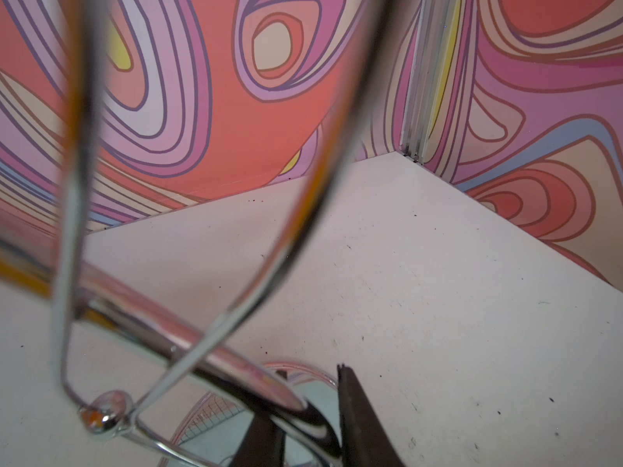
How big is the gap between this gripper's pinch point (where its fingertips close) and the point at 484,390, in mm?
180

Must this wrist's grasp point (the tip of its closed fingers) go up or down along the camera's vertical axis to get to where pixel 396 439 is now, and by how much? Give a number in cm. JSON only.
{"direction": "down", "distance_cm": 8.2}

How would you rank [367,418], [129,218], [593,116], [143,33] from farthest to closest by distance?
[129,218], [143,33], [593,116], [367,418]

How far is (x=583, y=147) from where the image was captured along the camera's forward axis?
11.94 inches

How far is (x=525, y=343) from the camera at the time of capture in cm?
22.4

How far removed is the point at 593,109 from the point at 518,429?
0.317m

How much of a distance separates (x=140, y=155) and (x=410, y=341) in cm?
42.0

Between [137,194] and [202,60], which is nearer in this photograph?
[202,60]

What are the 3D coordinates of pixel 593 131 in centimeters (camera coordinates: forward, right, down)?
(29.2, 31.1, -10.6)

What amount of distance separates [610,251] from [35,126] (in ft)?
2.320

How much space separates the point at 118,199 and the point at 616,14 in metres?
0.624

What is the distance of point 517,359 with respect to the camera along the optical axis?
0.707ft

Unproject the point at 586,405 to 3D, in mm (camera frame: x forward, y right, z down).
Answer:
(190, 197, 115)

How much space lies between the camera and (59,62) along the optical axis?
30.3 centimetres

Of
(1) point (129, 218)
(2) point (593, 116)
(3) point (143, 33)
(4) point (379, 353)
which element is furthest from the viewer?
(1) point (129, 218)

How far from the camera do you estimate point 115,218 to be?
41.2 cm

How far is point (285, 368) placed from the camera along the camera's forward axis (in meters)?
0.218

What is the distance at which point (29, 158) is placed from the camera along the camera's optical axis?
1.104ft

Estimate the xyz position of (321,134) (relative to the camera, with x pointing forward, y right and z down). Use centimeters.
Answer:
(46.9, 1.6, -16.6)

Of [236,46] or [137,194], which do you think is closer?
[236,46]

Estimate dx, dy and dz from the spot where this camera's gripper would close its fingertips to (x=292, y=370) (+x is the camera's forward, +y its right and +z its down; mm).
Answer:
(122, -14, 56)

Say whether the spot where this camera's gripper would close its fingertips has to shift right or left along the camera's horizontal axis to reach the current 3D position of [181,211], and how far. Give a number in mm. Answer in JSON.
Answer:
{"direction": "left", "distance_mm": 197}

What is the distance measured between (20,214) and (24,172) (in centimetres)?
6.1

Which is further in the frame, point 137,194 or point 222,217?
point 137,194

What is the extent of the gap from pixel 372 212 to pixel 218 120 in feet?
0.870

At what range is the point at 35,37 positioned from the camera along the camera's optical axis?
287 millimetres

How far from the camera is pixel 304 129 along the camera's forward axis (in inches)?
17.85
